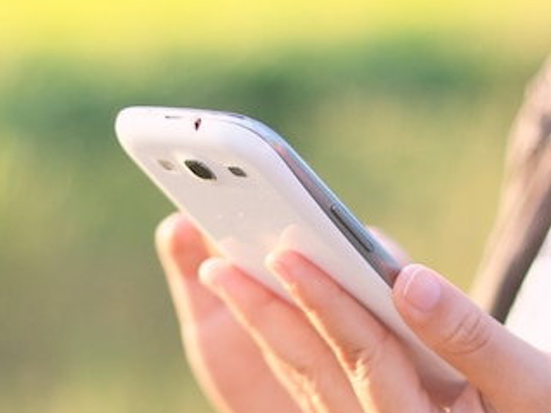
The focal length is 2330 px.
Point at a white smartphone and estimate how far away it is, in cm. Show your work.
Location: (265, 207)
Endpoints: (134, 106), (460, 377)
Size in pixels = √((460 − 134)² + (377 − 106)²) = 424 px
Actual size ≈ 12.8 cm
Distance from the camera = focal length × actual size / size in pixels = 2330 × 12.8 / 424 = 70.3 cm
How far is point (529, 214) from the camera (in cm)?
88.3
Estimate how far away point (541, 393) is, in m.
0.708
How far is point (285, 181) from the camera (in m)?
0.683
